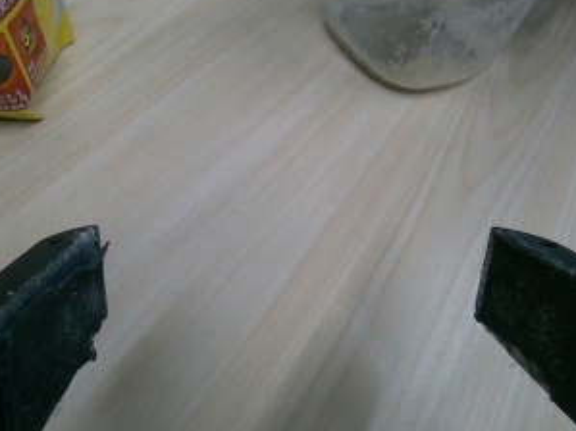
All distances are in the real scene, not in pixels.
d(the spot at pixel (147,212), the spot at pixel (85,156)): 3.2 cm.
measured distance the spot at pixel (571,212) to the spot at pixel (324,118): 10.4 cm.
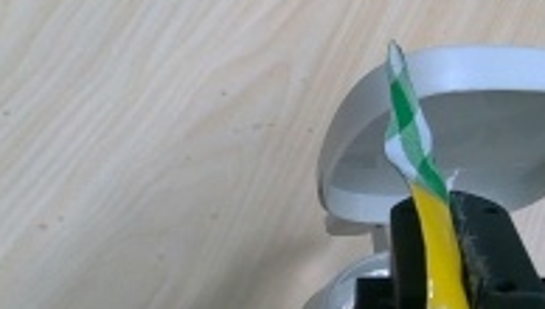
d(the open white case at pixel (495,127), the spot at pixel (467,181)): 3.1 cm.
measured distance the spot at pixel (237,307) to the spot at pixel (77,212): 8.1 cm.
